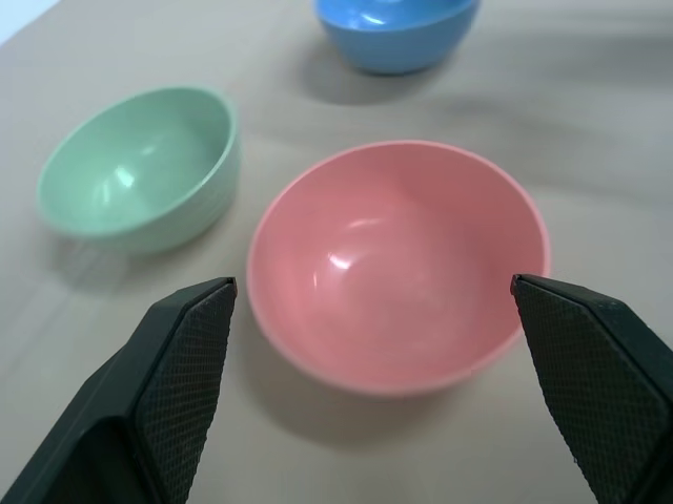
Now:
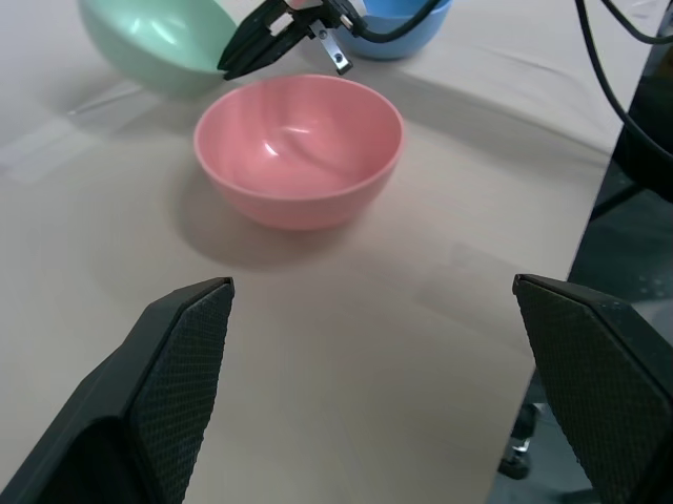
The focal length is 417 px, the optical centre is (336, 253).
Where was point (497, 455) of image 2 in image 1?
out of view
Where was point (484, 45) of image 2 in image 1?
[518, 21]
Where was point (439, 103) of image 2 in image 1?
[501, 120]
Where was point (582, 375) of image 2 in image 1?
on the gripper
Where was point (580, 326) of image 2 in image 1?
on the gripper
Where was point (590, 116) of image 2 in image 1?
out of view
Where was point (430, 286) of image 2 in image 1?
hidden
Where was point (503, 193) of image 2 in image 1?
[639, 234]
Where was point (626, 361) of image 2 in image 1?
on the gripper
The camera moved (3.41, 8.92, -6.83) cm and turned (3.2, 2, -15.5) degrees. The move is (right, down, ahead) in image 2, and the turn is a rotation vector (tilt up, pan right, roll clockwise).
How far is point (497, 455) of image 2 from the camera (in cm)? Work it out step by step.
Match in image 1: out of view, so can't triangulate
Depth: about 18.8 cm
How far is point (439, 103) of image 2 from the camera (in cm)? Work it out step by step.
Match in image 1: (501, 120)
Lens distortion: small
Corrected for the turn = (501, 120) rotated by (-3.2, -2, 15.5) degrees = (508, 192)
Disparity in y = 192 - 103 = 89 px
Pixels from centre = 192 - 253 = -61 px
Depth = (focal length * move down - pixels from centre * move ahead) / disparity = (417 * 8.92 - (-61) * (-6.83)) / 89 = (3719.64 - 416.63) / 89 = 3303.01 / 89 = 37.1 cm
